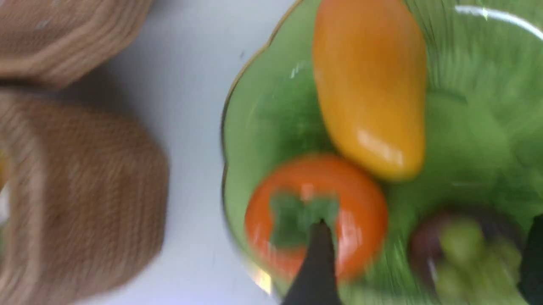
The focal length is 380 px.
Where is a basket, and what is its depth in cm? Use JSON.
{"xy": [87, 163], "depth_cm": 26.4}
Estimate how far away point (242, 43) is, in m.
0.32
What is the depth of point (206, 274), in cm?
32.3
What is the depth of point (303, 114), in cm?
28.0
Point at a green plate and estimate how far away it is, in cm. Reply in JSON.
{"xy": [483, 35], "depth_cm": 22.7}
